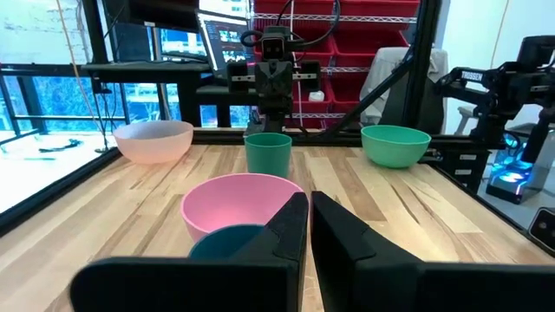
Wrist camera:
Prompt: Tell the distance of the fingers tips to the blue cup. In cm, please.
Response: ~14.1 centimetres

